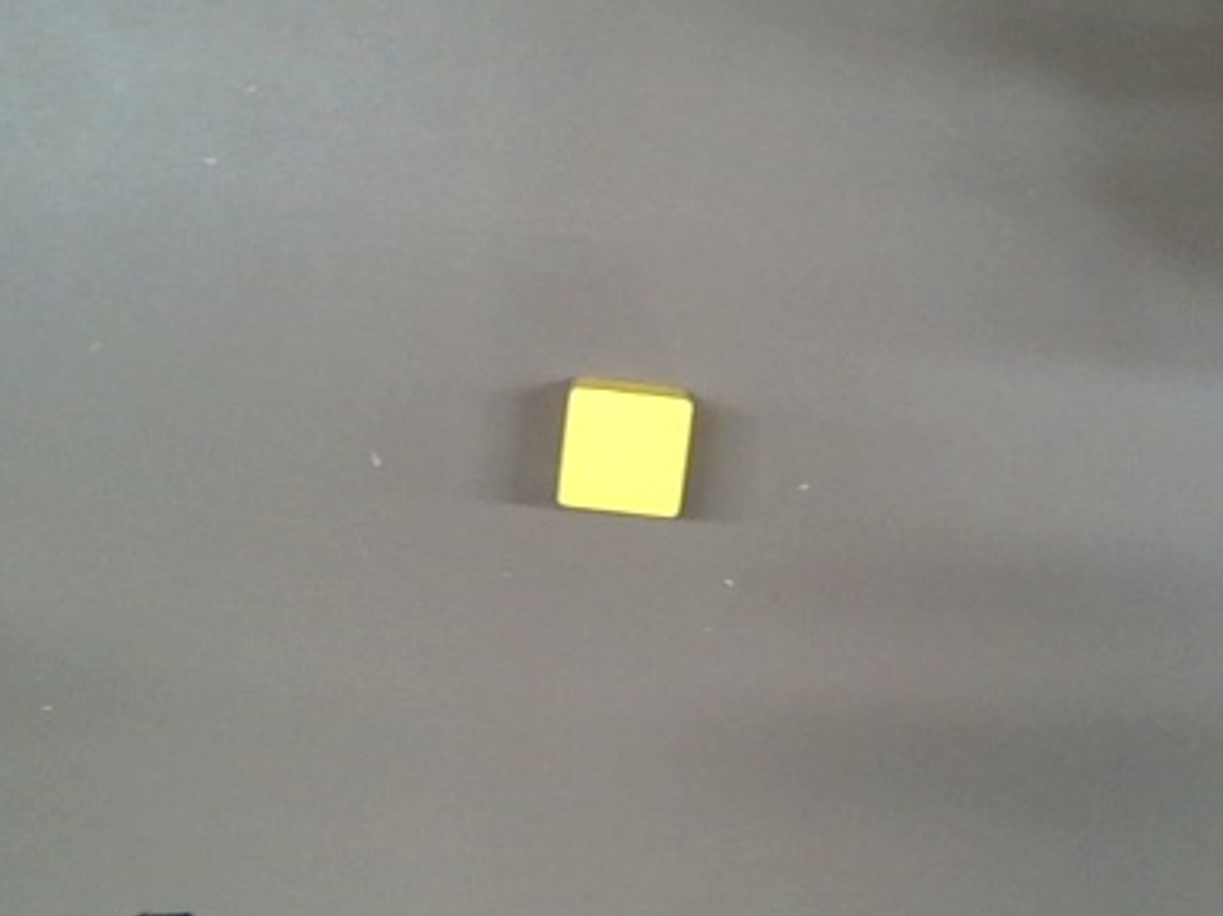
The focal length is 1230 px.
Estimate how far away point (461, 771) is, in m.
0.578
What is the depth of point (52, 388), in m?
0.536
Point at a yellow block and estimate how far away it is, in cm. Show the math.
Location: (625, 448)
Endpoints: (619, 513), (632, 384)
Apparent span = sqrt((632 - 619)^2 + (513 - 384)^2) = 130 px
Real span: about 5.3 cm
Distance from the camera = focal length * real span / apparent span = 1230 * 5.3 / 130 = 50.1 cm
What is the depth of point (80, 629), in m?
0.558
